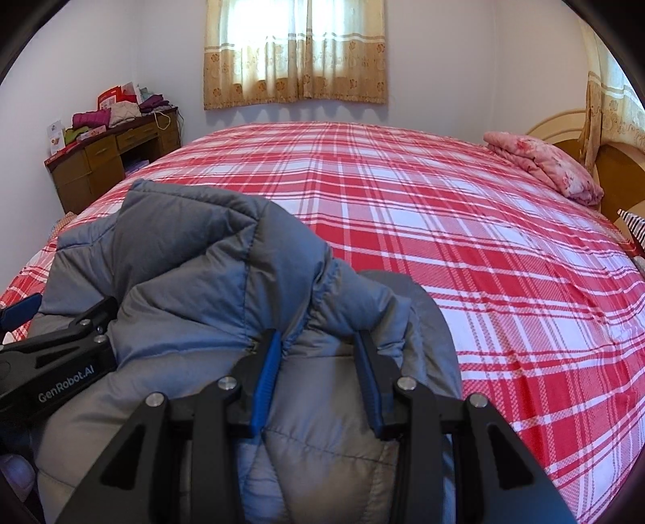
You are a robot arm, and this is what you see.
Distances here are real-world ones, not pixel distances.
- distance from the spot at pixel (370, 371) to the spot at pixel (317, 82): 209 cm
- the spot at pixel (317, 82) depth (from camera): 150 cm
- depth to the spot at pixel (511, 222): 30 cm
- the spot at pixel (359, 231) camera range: 28 cm
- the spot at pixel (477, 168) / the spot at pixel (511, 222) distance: 34 cm
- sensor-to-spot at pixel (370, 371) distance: 8 cm
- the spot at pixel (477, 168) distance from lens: 54 cm
